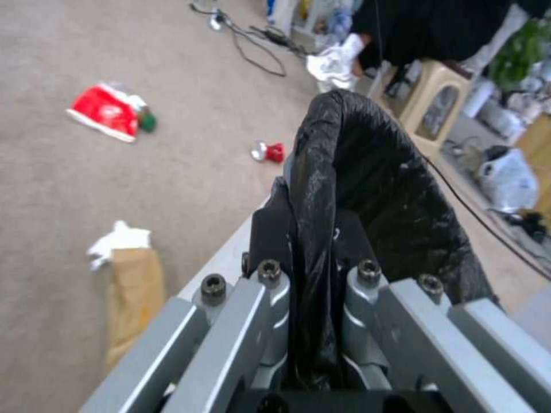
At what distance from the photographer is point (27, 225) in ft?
1.739

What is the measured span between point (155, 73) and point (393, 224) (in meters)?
1.062

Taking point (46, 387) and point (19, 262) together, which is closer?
point (46, 387)

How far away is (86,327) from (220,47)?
1.261 m

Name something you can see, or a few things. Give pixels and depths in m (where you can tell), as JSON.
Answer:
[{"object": "black liner", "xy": [322, 190]}, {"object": "brown paper bag", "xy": [130, 299], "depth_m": 0.481}, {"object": "tissue", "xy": [118, 242]}]

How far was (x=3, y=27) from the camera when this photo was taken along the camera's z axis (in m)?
0.834

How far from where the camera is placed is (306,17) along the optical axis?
2.575 metres

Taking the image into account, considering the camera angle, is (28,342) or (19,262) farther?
(19,262)

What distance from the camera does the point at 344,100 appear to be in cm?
15.9

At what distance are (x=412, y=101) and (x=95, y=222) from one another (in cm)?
145.7

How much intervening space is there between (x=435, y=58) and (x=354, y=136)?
4.939 ft

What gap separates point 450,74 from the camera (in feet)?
4.485

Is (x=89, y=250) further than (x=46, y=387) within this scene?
Yes

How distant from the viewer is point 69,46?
0.918 meters

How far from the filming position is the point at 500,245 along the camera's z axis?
1.488 meters

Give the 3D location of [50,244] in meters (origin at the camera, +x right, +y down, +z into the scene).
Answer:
(-0.436, 0.056, 0.528)

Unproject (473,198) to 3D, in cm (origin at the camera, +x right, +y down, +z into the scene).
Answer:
(124.7, -3.5, 175.1)

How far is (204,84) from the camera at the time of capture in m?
1.155
